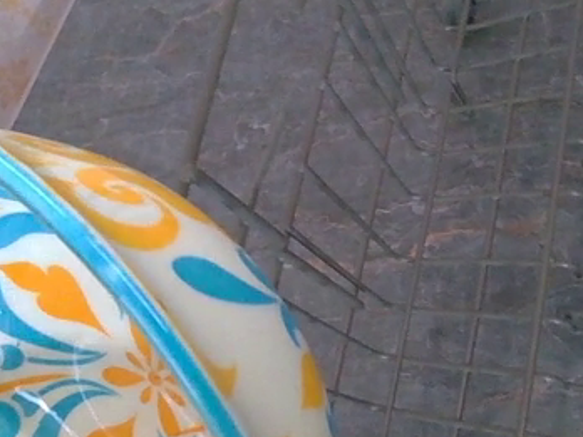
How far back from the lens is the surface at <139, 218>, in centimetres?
It's about 7.5 cm away.
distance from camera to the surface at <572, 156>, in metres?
0.396 m, roughly.
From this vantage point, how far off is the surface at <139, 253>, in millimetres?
The depth is 70 mm.
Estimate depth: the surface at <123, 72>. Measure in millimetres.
I'd say 618 mm.
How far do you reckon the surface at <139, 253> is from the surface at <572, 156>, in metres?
The distance is about 0.378 m.
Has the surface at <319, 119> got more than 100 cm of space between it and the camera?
No
